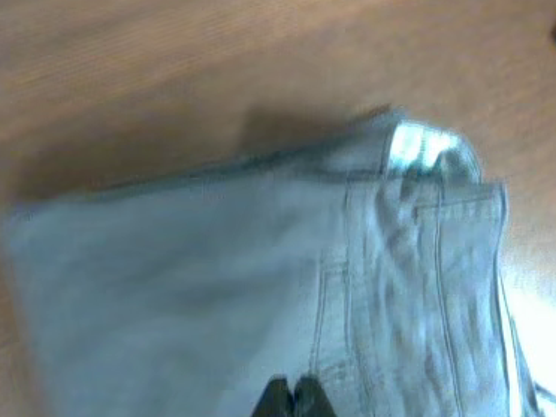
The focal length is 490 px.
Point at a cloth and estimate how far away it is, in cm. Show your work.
Position in the image: (292, 265)
Endpoints: (50, 403), (503, 298)
Apparent size = √((503 - 50)² + (403 - 298)²) = 465 px
True size ≈ 26.5 cm
Depth = focal length × true size / apparent size = 490 × 26.5 / 465 = 27.9 cm
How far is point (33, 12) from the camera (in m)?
0.248
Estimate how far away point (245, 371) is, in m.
0.256
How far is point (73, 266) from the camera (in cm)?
23.3
